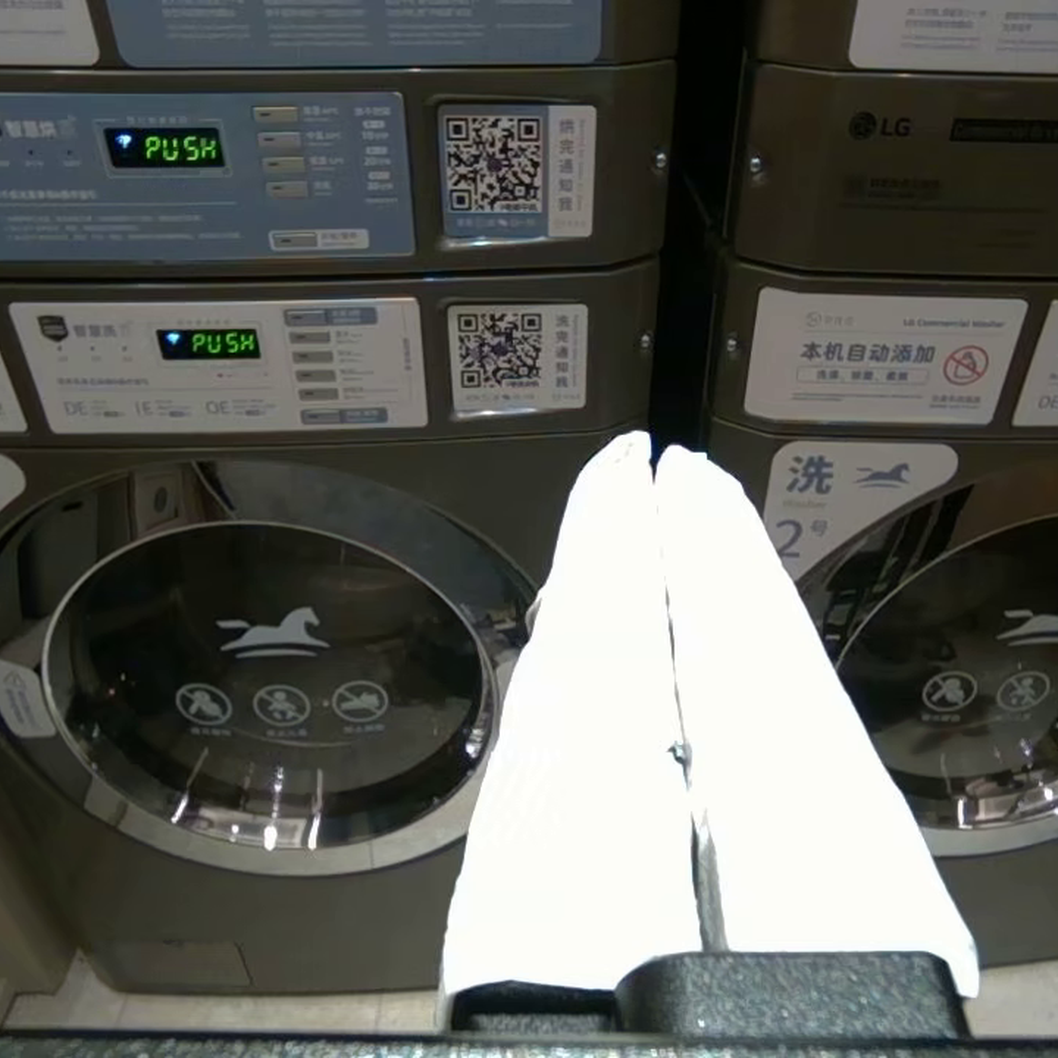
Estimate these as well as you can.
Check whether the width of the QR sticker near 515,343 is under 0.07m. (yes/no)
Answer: no
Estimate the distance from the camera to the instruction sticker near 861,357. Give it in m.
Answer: 0.715m
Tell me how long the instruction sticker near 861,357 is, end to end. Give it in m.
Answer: 0.193m
